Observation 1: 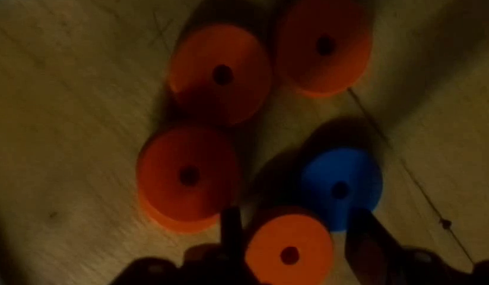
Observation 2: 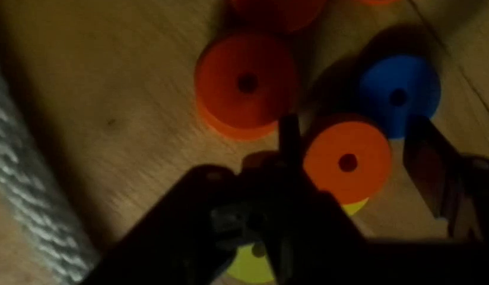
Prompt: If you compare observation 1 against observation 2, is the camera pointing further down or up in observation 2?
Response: Down

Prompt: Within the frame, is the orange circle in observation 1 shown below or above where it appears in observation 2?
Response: Below

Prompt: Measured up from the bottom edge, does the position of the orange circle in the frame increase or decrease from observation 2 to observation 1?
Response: Decrease

